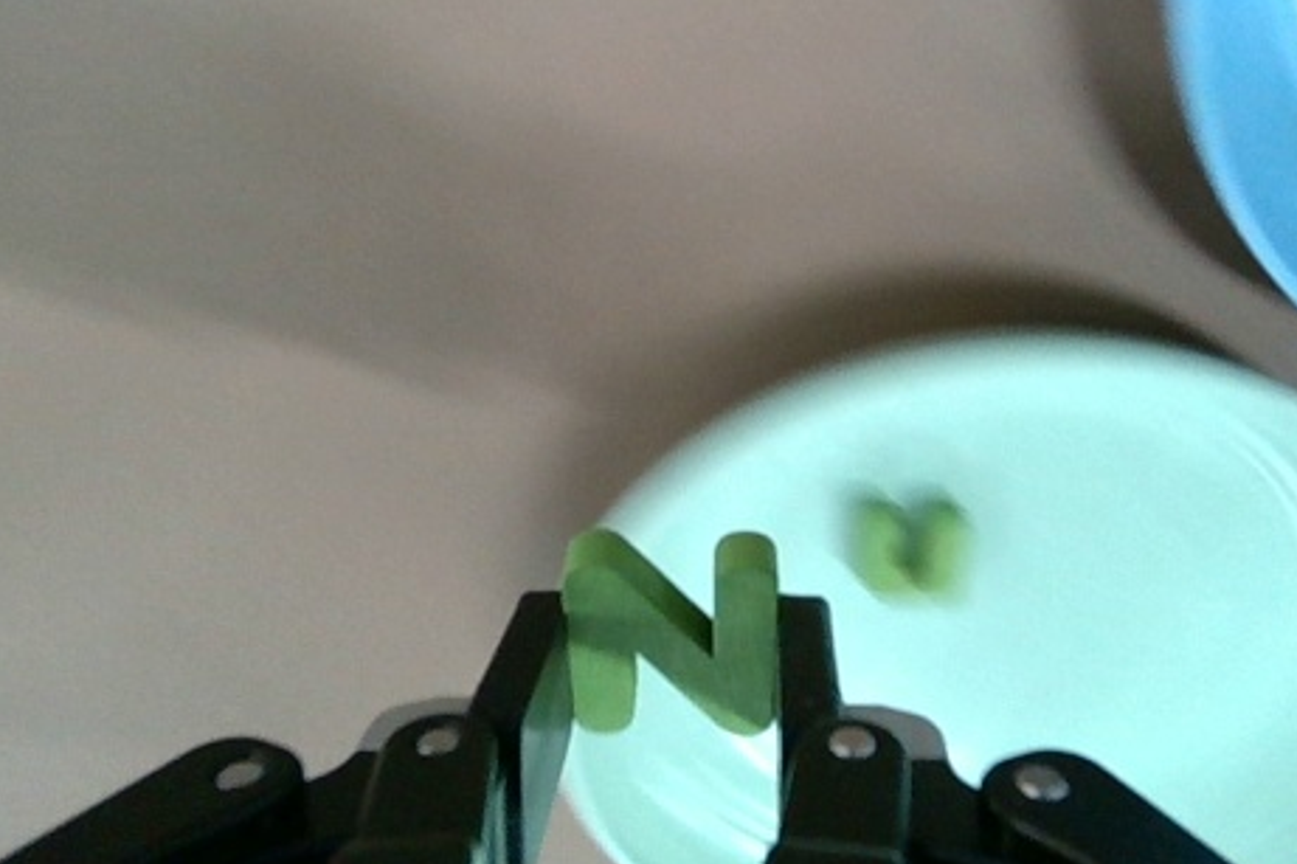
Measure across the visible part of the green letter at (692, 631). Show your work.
Real size: about 2.9 cm
Edges: (568, 629), (776, 633)
Size in pixels = sqrt((776 - 568)^2 + (633 - 629)^2) = 208 px
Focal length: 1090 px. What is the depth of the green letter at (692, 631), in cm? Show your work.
Distance from the camera = focal length * real size / size in pixels = 1090 * 2.9 / 208 = 15.2 cm
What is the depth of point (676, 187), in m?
0.207
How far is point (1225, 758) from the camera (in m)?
0.274
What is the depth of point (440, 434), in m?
0.235
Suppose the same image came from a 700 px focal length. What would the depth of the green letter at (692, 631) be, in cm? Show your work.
Distance from the camera = focal length * real size / size in pixels = 700 * 2.9 / 208 = 9.8 cm
